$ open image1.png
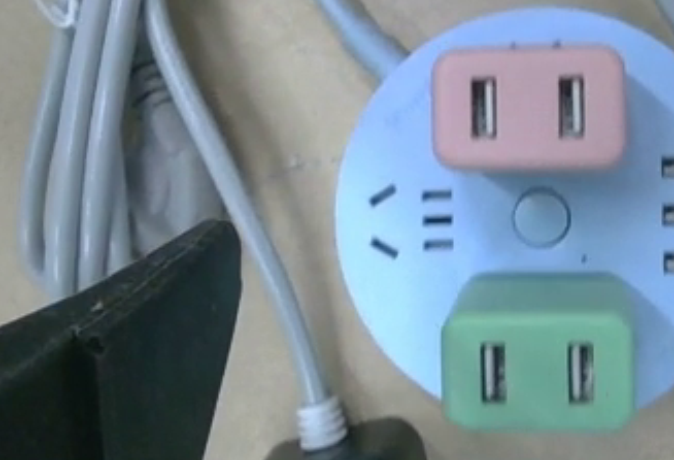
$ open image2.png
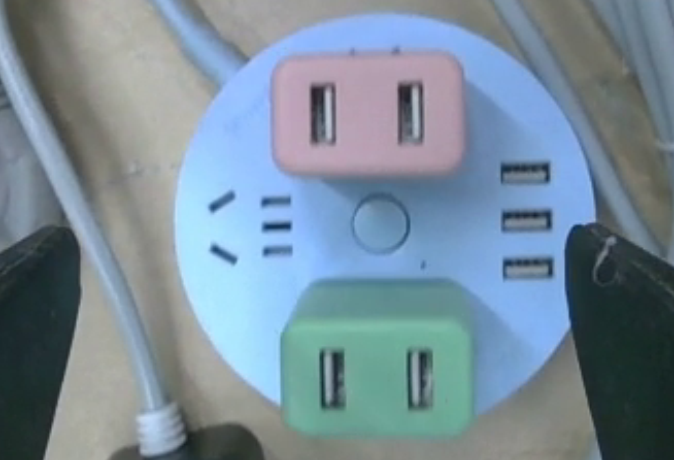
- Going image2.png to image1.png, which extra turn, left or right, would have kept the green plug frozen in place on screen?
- right
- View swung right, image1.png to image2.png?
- yes
